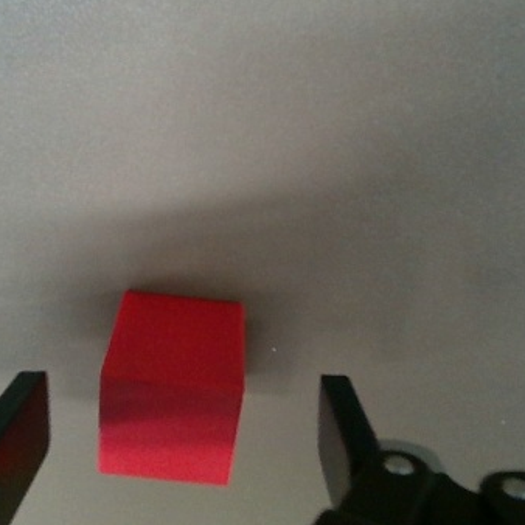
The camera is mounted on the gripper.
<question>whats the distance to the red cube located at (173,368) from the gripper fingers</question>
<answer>about 0.027 m</answer>
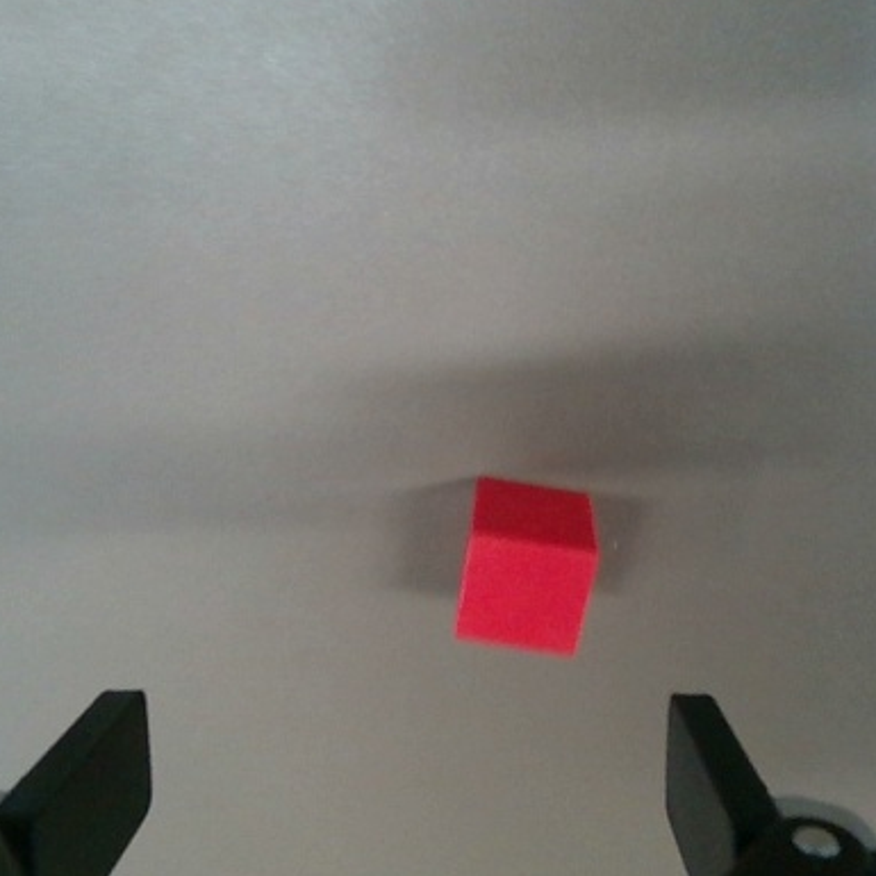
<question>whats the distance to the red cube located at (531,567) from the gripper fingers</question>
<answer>about 0.075 m</answer>
